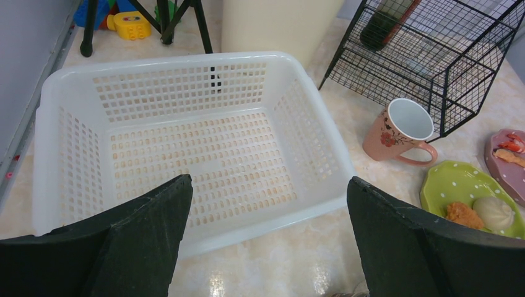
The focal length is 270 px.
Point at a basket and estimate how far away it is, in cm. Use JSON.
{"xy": [161, 62], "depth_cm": 36.3}
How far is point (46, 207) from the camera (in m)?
0.250
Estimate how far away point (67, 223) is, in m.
0.265
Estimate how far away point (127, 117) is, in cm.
40.5
